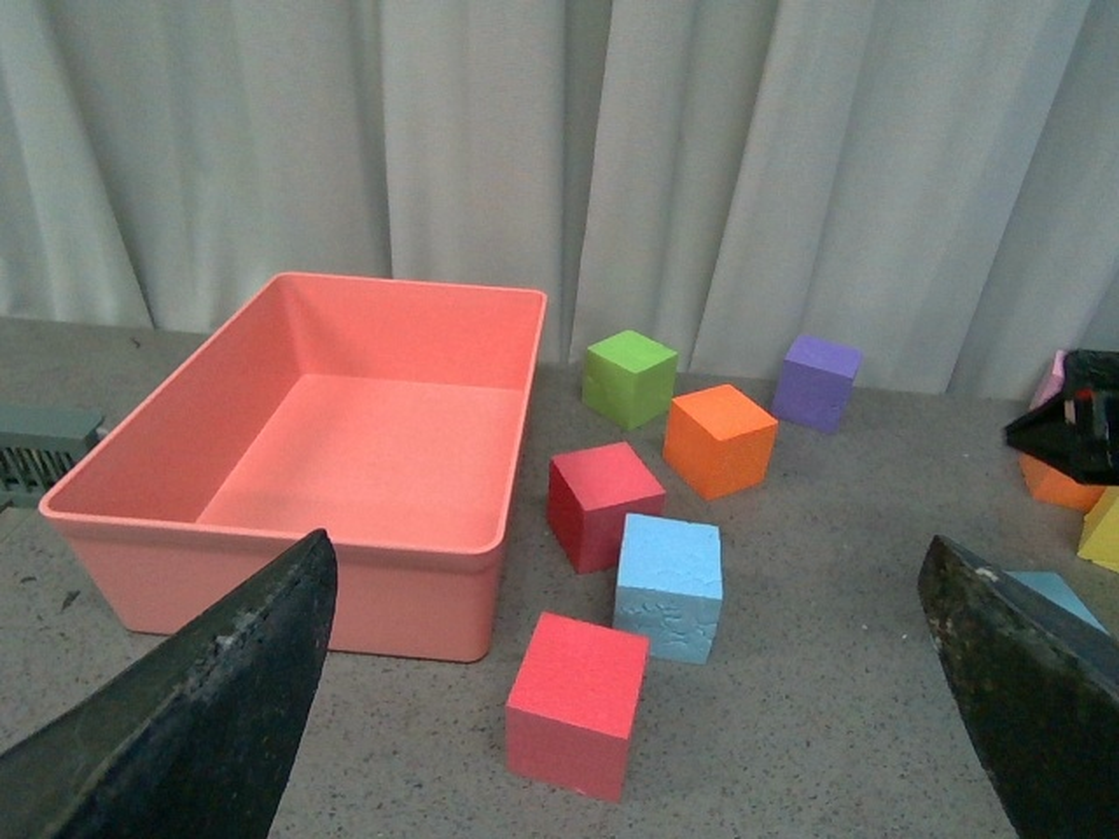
Q1. Before the grasp: does the bright red foam cube at pixel [577, 689] fit within a 3 cm grip aperture? Write 1 for yes and 0 for no.
A1. 0

Q2. Depth estimate for the bright red foam cube at pixel [577, 689], please. Answer in cm. Reply in plain English.
A2. 33.6 cm.

